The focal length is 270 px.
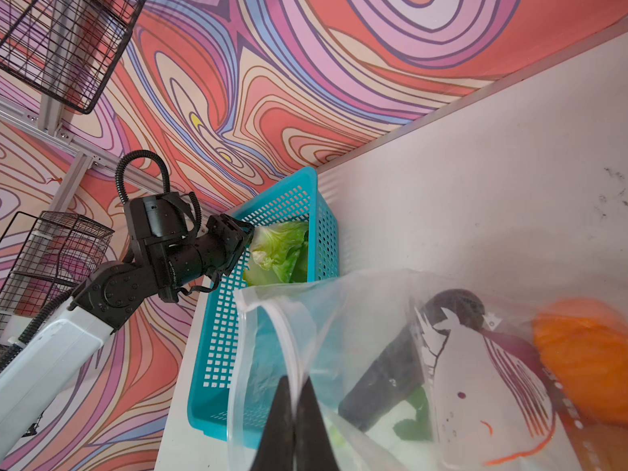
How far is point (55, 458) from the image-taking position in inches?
21.07

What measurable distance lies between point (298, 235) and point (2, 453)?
38.8cm

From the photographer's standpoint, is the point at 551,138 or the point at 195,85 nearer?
the point at 551,138

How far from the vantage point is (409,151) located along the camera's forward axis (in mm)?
448

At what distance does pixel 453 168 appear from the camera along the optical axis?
38.7 cm

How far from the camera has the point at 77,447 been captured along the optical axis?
56.1cm

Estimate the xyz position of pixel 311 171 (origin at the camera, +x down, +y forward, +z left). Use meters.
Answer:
(-0.092, 0.413, 0.007)

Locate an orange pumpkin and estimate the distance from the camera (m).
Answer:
[601,362], 0.199 m

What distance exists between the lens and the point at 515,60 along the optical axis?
38.7 centimetres

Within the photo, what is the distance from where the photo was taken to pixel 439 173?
0.398 metres

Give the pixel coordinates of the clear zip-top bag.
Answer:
[343, 311]

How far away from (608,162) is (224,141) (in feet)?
1.956

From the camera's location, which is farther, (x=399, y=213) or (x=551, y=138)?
(x=399, y=213)

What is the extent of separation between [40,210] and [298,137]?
0.606m

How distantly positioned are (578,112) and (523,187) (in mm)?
92

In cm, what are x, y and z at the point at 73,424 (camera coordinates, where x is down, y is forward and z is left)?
(39.2, 56.4, 53.3)

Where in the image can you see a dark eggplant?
(384, 370)

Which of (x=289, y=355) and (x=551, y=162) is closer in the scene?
(x=289, y=355)

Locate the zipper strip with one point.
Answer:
(279, 324)

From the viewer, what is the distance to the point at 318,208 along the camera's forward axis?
0.402m

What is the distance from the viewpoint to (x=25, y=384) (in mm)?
252
